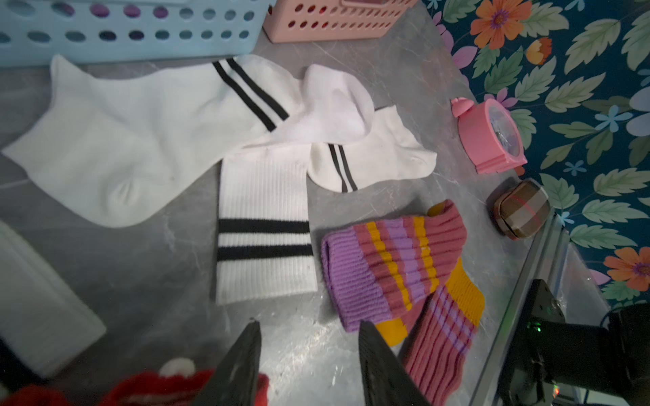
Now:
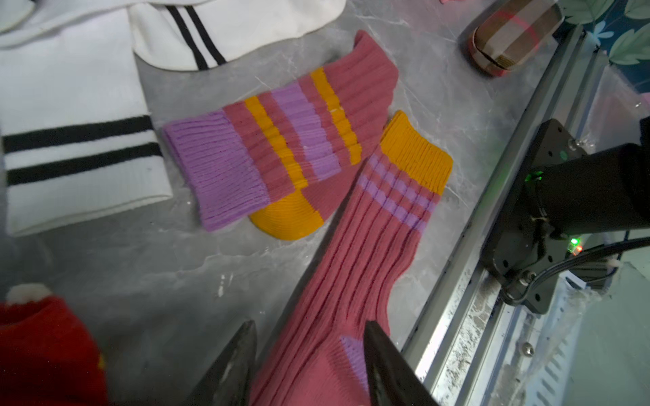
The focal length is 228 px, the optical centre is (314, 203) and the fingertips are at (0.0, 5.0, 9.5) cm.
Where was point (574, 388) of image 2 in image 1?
out of view
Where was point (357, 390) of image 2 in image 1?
out of view
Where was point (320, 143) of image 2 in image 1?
[414, 272]
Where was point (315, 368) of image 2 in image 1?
out of view
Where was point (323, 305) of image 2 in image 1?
out of view
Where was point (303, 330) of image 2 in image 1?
out of view
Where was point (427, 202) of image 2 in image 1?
[469, 332]
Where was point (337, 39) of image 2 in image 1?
[418, 185]
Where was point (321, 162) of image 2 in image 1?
[415, 288]
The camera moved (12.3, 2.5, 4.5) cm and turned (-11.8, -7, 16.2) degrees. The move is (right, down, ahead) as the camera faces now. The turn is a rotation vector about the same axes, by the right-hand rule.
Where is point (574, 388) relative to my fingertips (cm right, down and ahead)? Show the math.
Match in image 1: out of view, so can't triangulate
Depth by eye ~ 19.7 cm
Right of the camera ~ 22.7 cm
Down from the camera ~ 15.0 cm
From the fingertips = (right, down, depth) - fingertips = (22.7, 15.0, 19.7) - (0.0, 5.0, 9.5) = (22.7, 10.0, 10.2) cm
If I closed now, would that point be between the fingertips? no
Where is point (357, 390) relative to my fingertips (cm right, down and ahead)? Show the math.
Match in image 1: out of view, so can't triangulate
Depth by eye ~ 14.5 cm
Right of the camera ~ 2.8 cm
Down from the camera ~ 11.2 cm
From the fingertips = (right, down, depth) - fingertips = (2.8, 11.2, 14.5) - (0.0, 5.0, 9.5) = (2.8, 6.2, 5.0) cm
If I closed now, would that point be between the fingertips? no
